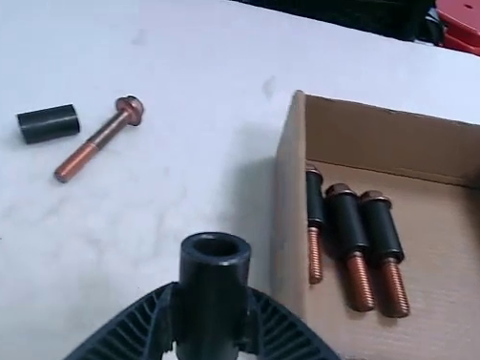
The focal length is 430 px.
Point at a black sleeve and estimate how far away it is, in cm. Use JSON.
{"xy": [213, 302], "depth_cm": 12.0}
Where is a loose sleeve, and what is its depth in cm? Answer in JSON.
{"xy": [49, 123], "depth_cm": 27.3}
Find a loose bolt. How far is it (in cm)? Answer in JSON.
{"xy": [96, 138], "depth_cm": 27.0}
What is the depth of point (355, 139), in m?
0.278
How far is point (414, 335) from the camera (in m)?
0.229
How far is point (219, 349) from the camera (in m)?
0.127
